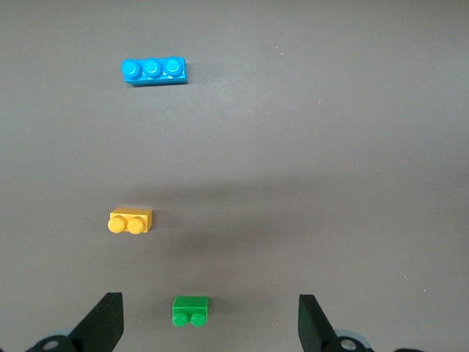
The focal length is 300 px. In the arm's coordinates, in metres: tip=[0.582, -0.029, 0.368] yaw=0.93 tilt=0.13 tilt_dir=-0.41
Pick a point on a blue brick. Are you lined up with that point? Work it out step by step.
Blue brick: pixel (154, 71)
Where the gripper would land: (218, 179)
Offset right in the picture ≈ -0.091 m
Offset up in the picture ≈ 0.175 m
Picture right, in the arm's axes = (cos(yaw), sin(yaw)) = (cos(0.93), sin(0.93)) = (0.598, 0.802)
Picture up, in the arm's axes = (-sin(yaw), cos(yaw)) = (-0.802, 0.598)
Move = offset right * picture right + offset up * picture up = -0.091 * (0.598, 0.802) + 0.175 * (-0.802, 0.598) = (-0.195, 0.032) m
New position = tip + move = (0.582, -0.029) + (-0.195, 0.032) = (0.387, 0.003) m
Length of the move = sqrt((-0.195)^2 + 0.032^2) = 0.198 m
Lined up (within 0.02 m)? 0.198 >= 0.02, so no
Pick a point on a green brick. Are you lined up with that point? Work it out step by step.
Green brick: pixel (191, 311)
Where the gripper would land: (218, 179)
Offset right in the picture ≈ -0.056 m
Offset up in the picture ≈ -0.233 m
Picture right, in the arm's axes = (cos(yaw), sin(yaw)) = (cos(0.93), sin(0.93)) = (0.598, 0.802)
Picture up, in the arm's axes = (-sin(yaw), cos(yaw)) = (-0.802, 0.598)
Move = offset right * picture right + offset up * picture up = -0.056 * (0.598, 0.802) + (-0.233) * (-0.802, 0.598) = (0.153, -0.184) m
New position = tip + move = (0.582, -0.029) + (0.153, -0.184) = (0.735, -0.213) m
Length of the move = sqrt(0.153^2 + (-0.184)^2) = 0.239 m
Lined up (within 0.02 m)? 0.239 >= 0.02, so no
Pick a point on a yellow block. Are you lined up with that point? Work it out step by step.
Yellow block: pixel (131, 222)
Where the gripper would land: (218, 179)
Offset right in the picture ≈ -0.144 m
Offset up in the picture ≈ -0.058 m
Picture right, in the arm's axes = (cos(yaw), sin(yaw)) = (cos(0.93), sin(0.93)) = (0.598, 0.802)
Picture up, in the arm's axes = (-sin(yaw), cos(yaw)) = (-0.802, 0.598)
Move = offset right * picture right + offset up * picture up = -0.144 * (0.598, 0.802) + (-0.058) * (-0.802, 0.598) = (-0.040, -0.150) m
New position = tip + move = (0.582, -0.029) + (-0.040, -0.150) = (0.542, -0.179) m
Length of the move = sqrt((-0.040)^2 + (-0.150)^2) = 0.155 m
Lined up (within 0.02 m)? 0.155 >= 0.02, so no
